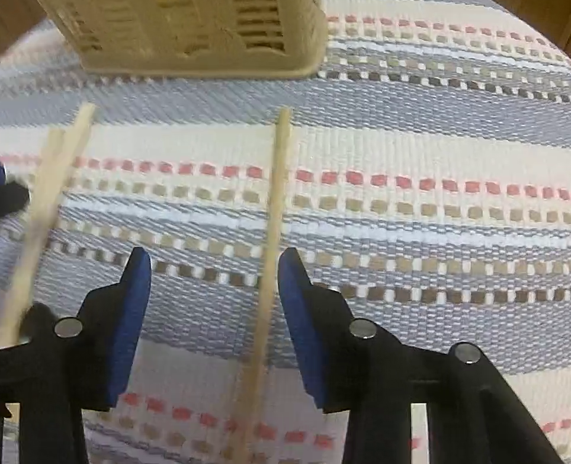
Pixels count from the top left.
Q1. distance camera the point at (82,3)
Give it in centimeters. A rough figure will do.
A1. 16 centimeters

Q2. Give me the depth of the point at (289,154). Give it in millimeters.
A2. 192 millimeters

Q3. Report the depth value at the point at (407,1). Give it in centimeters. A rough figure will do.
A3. 23 centimeters

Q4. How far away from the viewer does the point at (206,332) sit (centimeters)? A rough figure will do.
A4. 17 centimeters

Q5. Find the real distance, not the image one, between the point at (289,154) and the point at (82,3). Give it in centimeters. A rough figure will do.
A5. 16 centimeters

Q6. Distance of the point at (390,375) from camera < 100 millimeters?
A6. Yes

